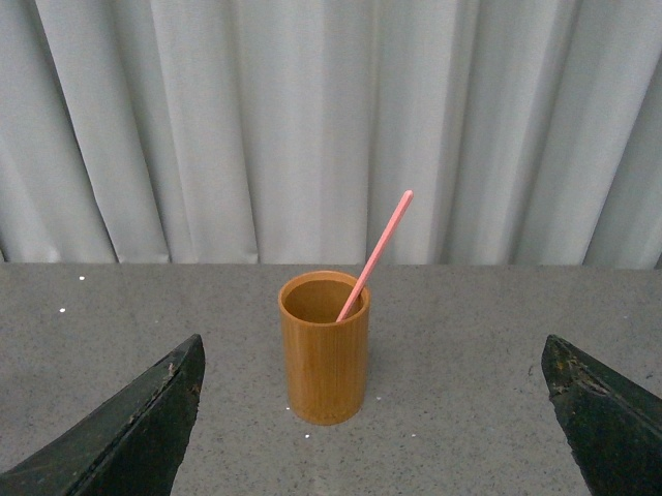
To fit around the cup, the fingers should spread seventy-six millimetres.
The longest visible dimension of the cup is one hundred forty-nine millimetres.
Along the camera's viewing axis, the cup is three hundred forty-nine millimetres out.
